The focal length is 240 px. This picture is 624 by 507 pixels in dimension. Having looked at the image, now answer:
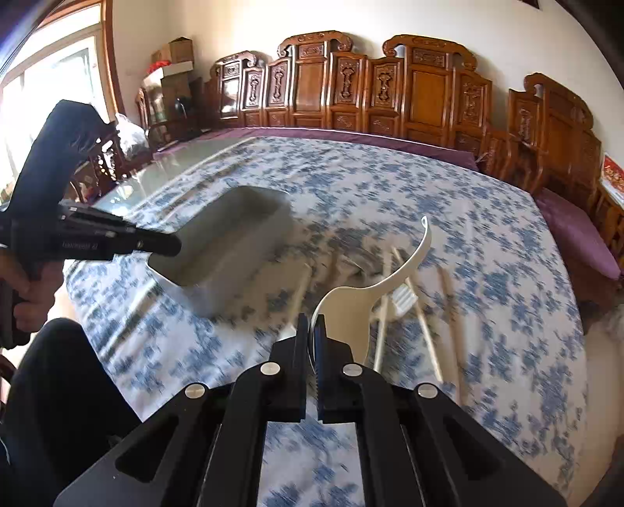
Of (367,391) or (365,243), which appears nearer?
(367,391)

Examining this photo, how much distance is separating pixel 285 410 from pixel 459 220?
1.412 feet

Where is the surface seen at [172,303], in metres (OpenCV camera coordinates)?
(-0.184, 0.053, 0.280)

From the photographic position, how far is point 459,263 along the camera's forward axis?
0.973 feet

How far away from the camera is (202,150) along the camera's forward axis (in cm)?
79.5

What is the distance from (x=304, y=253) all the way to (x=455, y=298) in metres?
0.211

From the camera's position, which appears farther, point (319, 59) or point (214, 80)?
point (214, 80)

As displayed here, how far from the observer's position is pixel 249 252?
0.284 metres

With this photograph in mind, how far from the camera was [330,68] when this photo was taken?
108.1 centimetres

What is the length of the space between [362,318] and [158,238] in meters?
0.166

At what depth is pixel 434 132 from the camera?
1.009m

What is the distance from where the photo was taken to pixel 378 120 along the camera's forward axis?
1.130 meters

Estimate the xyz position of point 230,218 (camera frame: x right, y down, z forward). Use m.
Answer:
(-0.137, -0.077, 0.392)

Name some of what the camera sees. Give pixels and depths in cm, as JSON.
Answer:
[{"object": "cream ladle-shaped spoon", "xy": [351, 312], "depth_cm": 14.0}]

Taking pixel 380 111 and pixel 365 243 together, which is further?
pixel 380 111

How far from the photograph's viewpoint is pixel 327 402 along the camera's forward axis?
6.8 cm

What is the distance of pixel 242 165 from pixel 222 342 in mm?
513

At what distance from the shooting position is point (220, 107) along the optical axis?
1.569 meters
